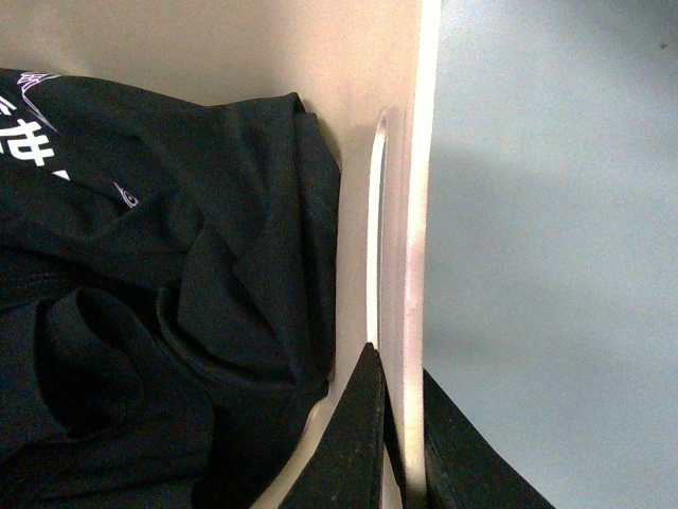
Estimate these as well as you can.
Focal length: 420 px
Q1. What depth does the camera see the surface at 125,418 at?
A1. Approx. 8.9 in

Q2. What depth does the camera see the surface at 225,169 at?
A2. Approx. 8.2 in

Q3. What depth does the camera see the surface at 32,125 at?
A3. Approx. 9.0 in

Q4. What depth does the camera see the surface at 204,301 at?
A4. Approx. 8.2 in

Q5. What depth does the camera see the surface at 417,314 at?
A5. Approx. 2.7 in

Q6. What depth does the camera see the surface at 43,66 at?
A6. Approx. 9.2 in

